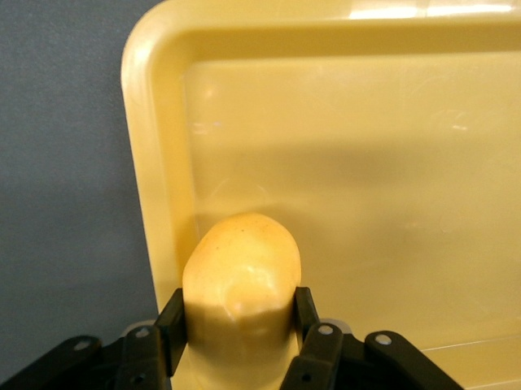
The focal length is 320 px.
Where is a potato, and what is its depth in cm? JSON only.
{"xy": [241, 275], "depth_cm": 14.3}
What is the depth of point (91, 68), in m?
0.167
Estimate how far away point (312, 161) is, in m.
0.193
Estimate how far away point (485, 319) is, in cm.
24.4
